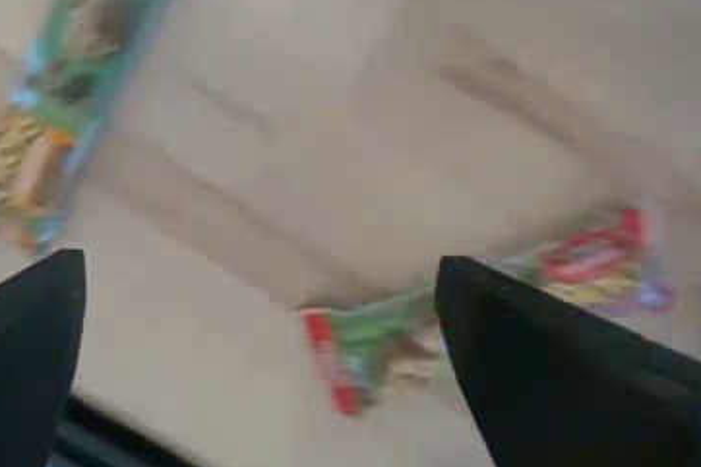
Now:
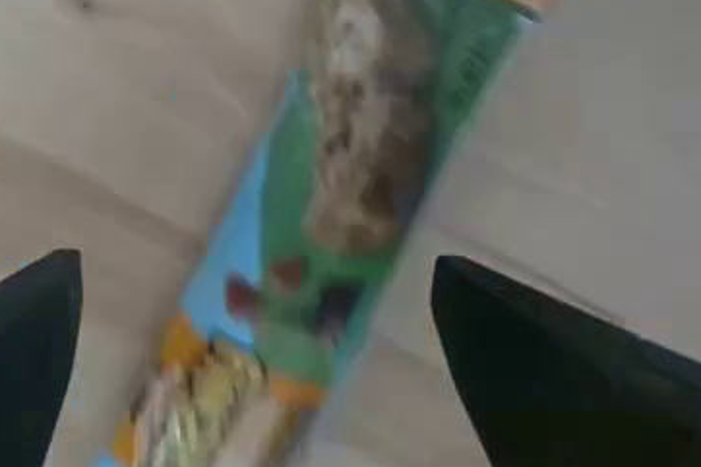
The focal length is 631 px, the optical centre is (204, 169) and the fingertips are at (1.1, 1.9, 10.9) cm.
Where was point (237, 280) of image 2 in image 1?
[33, 73]
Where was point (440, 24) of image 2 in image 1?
out of view
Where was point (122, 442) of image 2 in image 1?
out of view
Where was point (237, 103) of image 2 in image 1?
out of view
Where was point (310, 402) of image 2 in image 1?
[67, 144]
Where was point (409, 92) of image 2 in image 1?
out of view
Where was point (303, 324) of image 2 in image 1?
[63, 97]
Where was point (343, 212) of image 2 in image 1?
[85, 35]
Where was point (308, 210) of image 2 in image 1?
[64, 34]
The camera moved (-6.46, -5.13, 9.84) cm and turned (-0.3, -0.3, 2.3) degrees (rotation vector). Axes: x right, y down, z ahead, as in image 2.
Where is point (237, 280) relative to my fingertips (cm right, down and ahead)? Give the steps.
In image 1: (33, 73)
Lens distortion: small
Without the rotation = (33, 73) rotated by (0.3, 0.3, -2.3) degrees = (33, 77)
Parallax in x = 33 - 237 = -204 px
Pixels from centre = 33 - 204 = -171 px
Depth = (focal length * move right - pixels from centre * move ahead) / parallax = (631 * (-6.46) - (-171) * 9.84) / (-204) = (-4076.26 - (-1682.64)) / (-204) = -2393.62 / (-204) = 11.7 cm
Right of the camera = (x - centre x) * depth / focal length = (237 - 204) * 11.7 / 631 = 0.6 cm
Down from the camera = (y - centre y) * depth / focal length = (280 - 169) * 11.7 / 631 = 2.1 cm
From the fingertips = (right, down, depth) - fingertips = (0.6, 2.1, 11.7) - (1.1, 1.9, 10.9) = (-0.5, 0.2, 0.8) cm
Is that point where the fingertips would close? maybe
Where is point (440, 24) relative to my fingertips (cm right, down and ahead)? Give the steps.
In image 1: out of view, so can't triangulate
Estimated depth: about 10.8 cm
Right of the camera = (x - centre x) * depth / focal length = (440 - 204) * 10.8 / 631 = 4.0 cm
Down from the camera = (y - centre y) * depth / focal length = (24 - 169) * 10.8 / 631 = -2.5 cm
From the fingertips = (right, down, depth) - fingertips = (4.0, -2.5, 10.8) - (1.1, 1.9, 10.9) = (2.9, -4.4, -0.1) cm
Is that point where the fingertips would close? no
